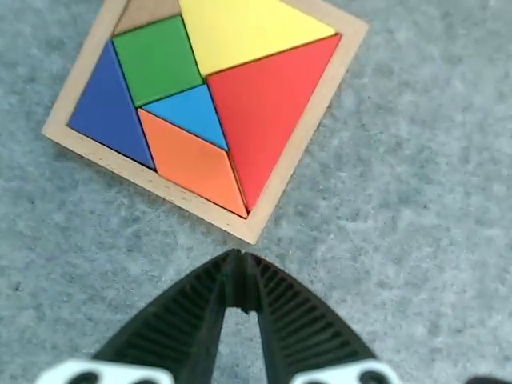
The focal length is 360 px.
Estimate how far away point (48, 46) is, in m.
0.187
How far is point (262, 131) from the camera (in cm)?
17.6
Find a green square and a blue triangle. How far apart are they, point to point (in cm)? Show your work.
Green square: pixel (155, 55), depth ≈ 17.6 cm
Blue triangle: pixel (189, 110), depth ≈ 17.6 cm
Difference across the image ≈ 3.1 cm
Depth difference = 17.6 - 17.6 = 0.0 cm
Straight-line distance = √(difference across the image² + depth difference²) = √(3.1² + 0.0²) = 3.1 cm
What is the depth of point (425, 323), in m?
0.186
